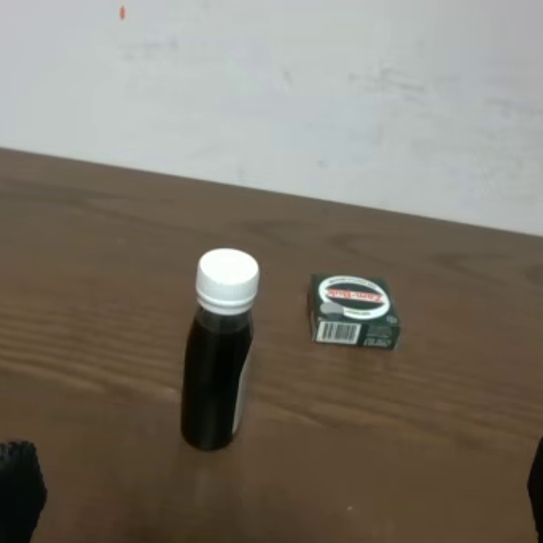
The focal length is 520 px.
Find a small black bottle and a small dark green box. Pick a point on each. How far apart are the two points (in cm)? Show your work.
Small black bottle: pixel (220, 370), depth ~ 26.3 cm
Small dark green box: pixel (354, 308), depth ~ 38.6 cm
Offset across the image ~ 9.1 cm
Depth offset = 38.6 - 26.3 = 12.3 cm
Total distance = sqrt(offset across the image**2 + depth offset**2) = sqrt(9.1**2 + 12.3**2) = 15.3 cm
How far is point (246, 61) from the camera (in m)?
0.536
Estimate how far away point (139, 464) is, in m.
0.279
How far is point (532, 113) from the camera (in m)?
0.541
